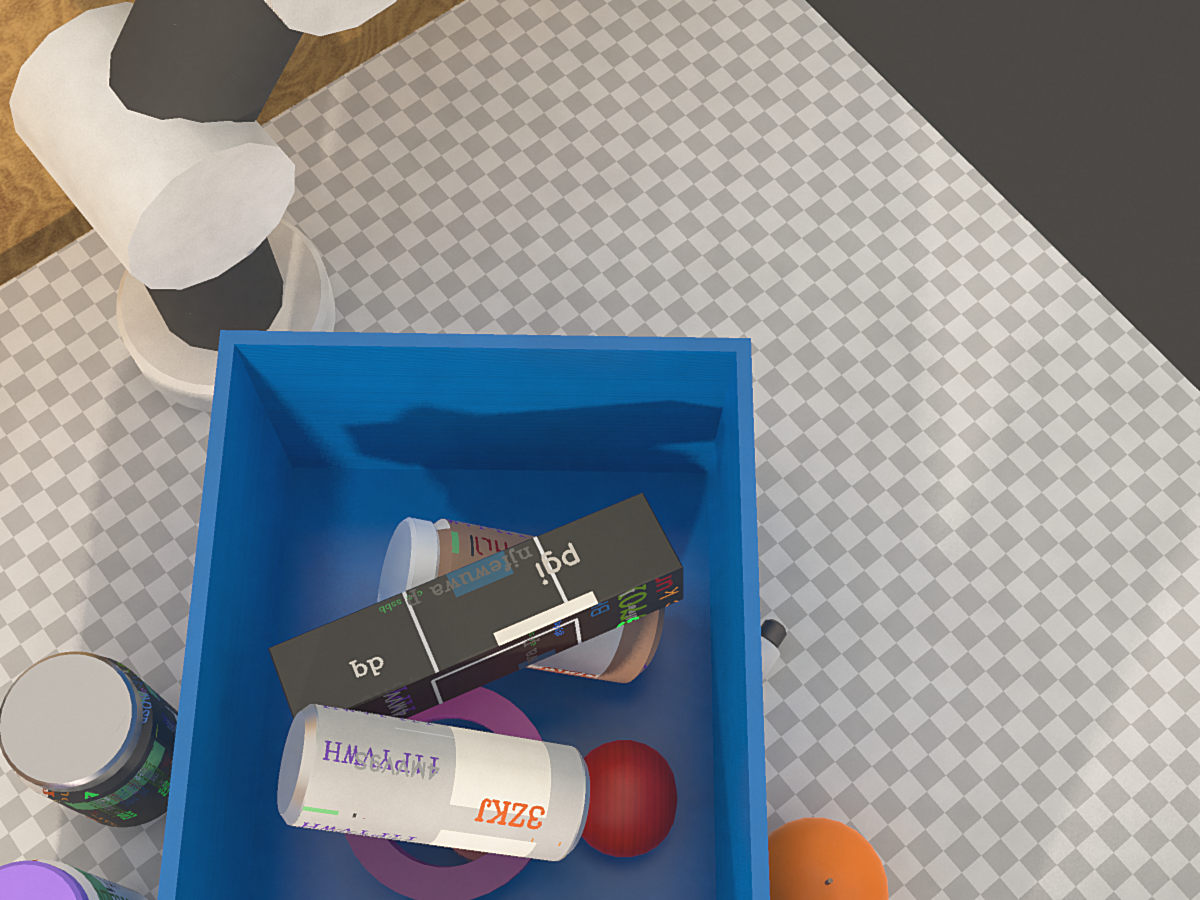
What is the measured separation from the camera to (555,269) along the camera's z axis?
950mm

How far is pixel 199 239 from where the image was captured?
745 millimetres

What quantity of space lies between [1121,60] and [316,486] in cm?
166.3

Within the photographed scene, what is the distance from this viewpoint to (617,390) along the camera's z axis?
78.7cm

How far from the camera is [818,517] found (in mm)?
892

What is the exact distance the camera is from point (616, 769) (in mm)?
775

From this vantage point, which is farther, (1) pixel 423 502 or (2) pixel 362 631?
(1) pixel 423 502

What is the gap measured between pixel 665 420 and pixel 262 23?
0.29m

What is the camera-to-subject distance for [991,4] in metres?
2.19

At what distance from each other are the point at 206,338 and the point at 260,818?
27.2 centimetres

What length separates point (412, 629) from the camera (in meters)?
0.72

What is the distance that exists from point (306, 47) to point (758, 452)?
16.12 inches

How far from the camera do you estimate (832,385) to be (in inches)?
36.38

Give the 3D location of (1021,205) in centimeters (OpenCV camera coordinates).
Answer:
(57.4, -33.3, 206.6)

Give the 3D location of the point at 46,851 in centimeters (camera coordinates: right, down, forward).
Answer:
(-29.7, 21.5, 81.3)

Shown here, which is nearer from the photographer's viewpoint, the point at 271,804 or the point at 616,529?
the point at 616,529

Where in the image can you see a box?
[486,617]

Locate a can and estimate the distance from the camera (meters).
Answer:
(432, 784), 0.664 meters

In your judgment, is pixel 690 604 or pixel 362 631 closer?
pixel 362 631
